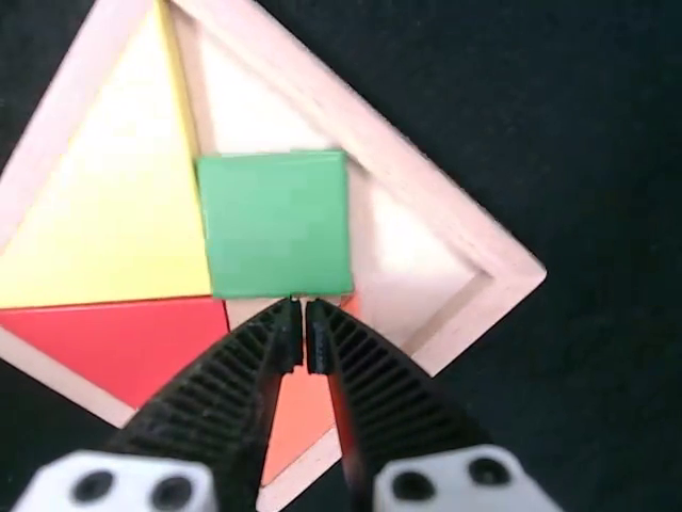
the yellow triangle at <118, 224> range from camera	128 mm
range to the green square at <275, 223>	125 mm
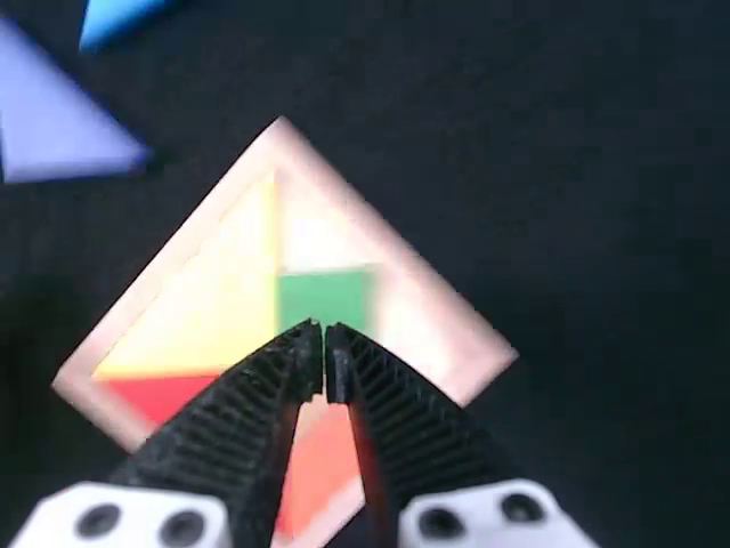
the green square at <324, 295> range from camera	189 mm
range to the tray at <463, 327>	193 mm
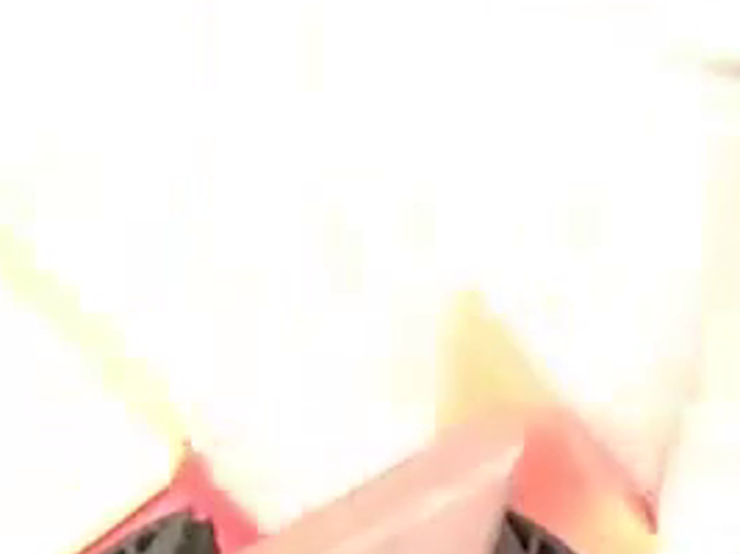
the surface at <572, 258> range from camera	132 mm
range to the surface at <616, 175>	128 mm
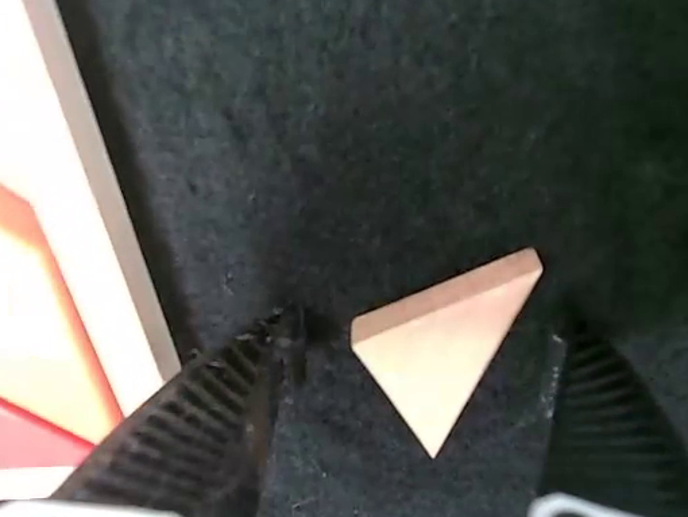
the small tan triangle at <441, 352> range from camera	114 mm
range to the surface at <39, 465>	123 mm
